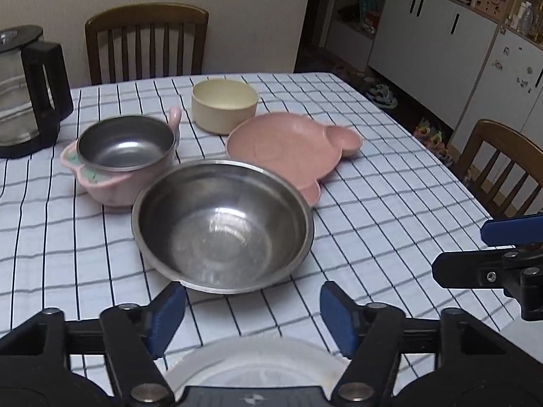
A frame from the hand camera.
Input: Does the width of the large steel bowl at (222, 227) fall short of 14 cm? Write 1 for yes and 0 for no.
Output: 0
Input: Tell me whether the large steel bowl at (222, 227) has to head closer to the camera or farther from the camera to reach the white plate at (242, 361).
Output: closer
Input: Toward the white plate at (242, 361), does the large steel bowl at (222, 227) need to move up or down in the image?
Output: down
